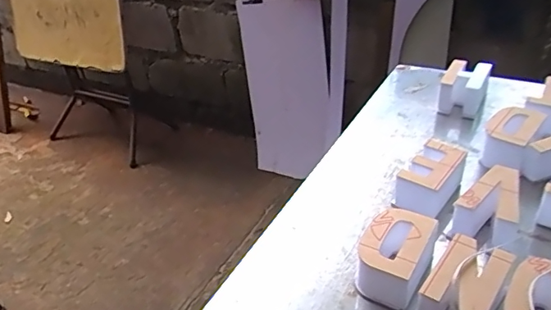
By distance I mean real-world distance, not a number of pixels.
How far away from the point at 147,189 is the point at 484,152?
1.623 metres

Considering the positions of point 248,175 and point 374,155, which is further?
point 248,175

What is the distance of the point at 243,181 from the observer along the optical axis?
2048mm

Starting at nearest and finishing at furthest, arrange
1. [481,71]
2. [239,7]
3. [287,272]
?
[287,272], [481,71], [239,7]

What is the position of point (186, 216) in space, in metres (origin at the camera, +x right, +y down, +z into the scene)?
(-0.325, 0.223, 1.833)

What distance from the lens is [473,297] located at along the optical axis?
0.406m

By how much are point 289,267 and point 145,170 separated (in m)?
1.723

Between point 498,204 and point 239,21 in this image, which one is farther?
point 239,21

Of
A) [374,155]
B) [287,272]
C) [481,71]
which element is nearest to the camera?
[287,272]

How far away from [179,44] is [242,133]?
47.1 centimetres

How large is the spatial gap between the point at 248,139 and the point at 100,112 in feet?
3.244

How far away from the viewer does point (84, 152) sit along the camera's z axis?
229.1cm

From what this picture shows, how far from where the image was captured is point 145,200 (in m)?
1.964

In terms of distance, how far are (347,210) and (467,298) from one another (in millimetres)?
201

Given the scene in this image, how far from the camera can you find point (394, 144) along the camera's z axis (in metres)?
0.692

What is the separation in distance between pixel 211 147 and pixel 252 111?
25.2cm

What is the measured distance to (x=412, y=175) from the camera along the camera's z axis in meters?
0.539

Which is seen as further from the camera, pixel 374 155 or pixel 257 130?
pixel 257 130

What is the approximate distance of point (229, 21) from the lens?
78.77 inches

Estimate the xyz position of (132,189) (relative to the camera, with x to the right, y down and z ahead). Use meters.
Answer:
(-0.586, 0.143, 2.055)

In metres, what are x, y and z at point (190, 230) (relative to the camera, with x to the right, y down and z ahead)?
(-0.303, 0.268, 1.793)

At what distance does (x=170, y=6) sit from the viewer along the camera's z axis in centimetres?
209.5

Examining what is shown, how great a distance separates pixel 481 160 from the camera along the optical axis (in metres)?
0.638
